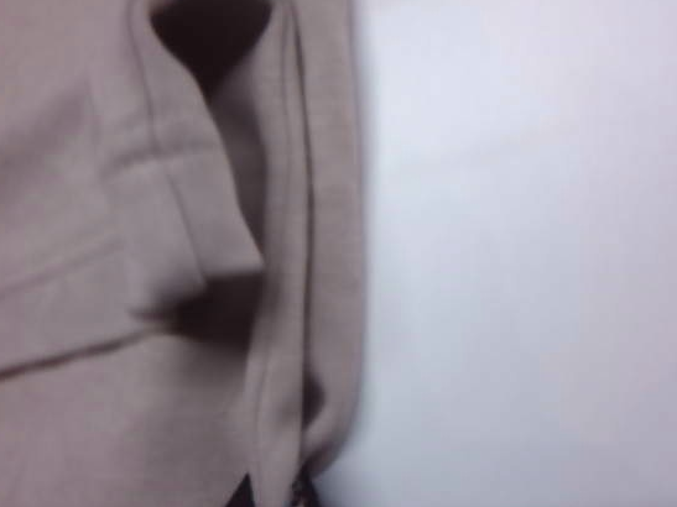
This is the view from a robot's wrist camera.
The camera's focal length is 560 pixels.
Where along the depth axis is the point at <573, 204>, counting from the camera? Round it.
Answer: 8 cm
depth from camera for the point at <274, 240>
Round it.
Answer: 11 cm
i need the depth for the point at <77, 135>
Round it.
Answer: 15 cm
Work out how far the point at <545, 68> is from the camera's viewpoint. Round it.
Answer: 9 cm
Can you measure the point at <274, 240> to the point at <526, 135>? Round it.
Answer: 5 cm
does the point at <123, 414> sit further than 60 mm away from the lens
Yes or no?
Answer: yes
